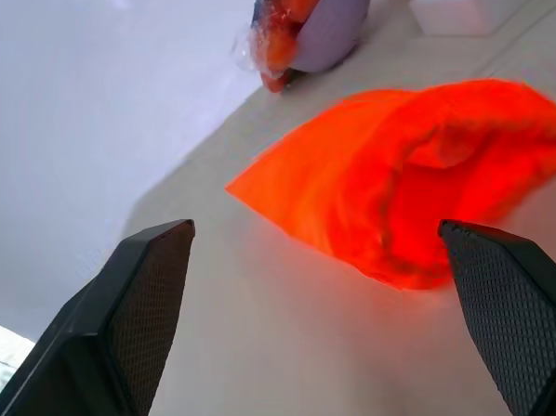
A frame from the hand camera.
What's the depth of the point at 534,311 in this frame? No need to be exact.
around 0.06 metres
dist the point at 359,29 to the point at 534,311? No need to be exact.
around 0.40 metres
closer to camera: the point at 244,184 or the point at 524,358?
the point at 524,358
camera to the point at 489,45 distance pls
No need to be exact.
around 0.25 metres
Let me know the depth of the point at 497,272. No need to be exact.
around 0.08 metres
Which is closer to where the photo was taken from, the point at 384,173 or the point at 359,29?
the point at 384,173
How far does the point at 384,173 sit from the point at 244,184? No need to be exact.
around 0.16 metres
